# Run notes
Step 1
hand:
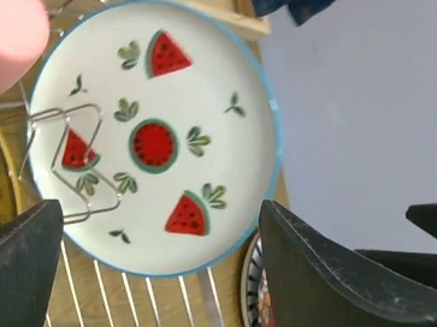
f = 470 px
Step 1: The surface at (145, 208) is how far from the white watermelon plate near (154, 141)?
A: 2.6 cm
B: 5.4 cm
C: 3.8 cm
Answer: B: 5.4 cm
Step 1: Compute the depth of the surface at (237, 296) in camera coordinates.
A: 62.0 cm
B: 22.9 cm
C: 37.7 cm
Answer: A: 62.0 cm
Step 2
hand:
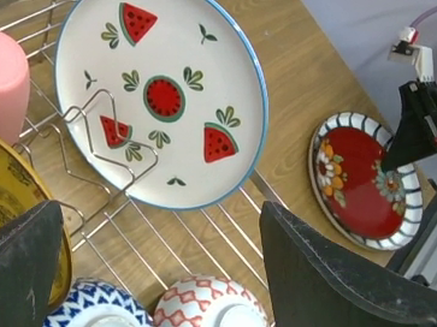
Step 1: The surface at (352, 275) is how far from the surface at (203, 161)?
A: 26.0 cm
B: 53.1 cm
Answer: A: 26.0 cm
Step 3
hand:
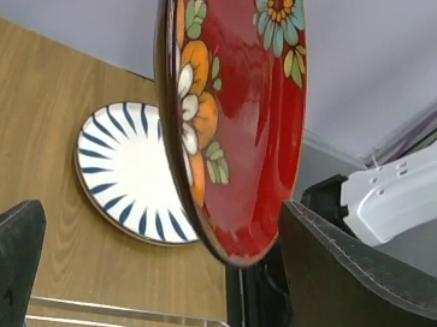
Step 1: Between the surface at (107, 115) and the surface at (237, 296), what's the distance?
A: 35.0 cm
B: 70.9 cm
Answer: A: 35.0 cm
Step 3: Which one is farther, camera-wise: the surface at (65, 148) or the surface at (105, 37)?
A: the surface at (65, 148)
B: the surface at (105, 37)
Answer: B: the surface at (105, 37)
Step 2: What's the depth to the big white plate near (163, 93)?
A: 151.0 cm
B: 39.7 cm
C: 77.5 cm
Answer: B: 39.7 cm
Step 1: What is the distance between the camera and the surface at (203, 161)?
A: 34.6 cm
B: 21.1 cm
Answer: A: 34.6 cm
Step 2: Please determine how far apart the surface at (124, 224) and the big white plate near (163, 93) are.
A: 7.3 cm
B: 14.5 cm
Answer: B: 14.5 cm
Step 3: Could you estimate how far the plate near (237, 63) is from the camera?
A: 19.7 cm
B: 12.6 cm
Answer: A: 19.7 cm
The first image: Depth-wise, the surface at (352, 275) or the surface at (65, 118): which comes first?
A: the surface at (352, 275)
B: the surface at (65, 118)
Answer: A: the surface at (352, 275)
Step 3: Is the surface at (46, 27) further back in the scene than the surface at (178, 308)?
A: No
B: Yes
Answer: B: Yes
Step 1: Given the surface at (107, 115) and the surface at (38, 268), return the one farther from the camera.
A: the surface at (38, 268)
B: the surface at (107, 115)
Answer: B: the surface at (107, 115)
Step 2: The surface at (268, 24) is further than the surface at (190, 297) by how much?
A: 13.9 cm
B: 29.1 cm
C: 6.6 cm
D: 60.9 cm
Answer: B: 29.1 cm
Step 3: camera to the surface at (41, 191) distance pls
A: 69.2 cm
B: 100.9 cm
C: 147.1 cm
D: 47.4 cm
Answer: D: 47.4 cm
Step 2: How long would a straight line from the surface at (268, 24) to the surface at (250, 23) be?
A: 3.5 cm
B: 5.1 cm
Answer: A: 3.5 cm
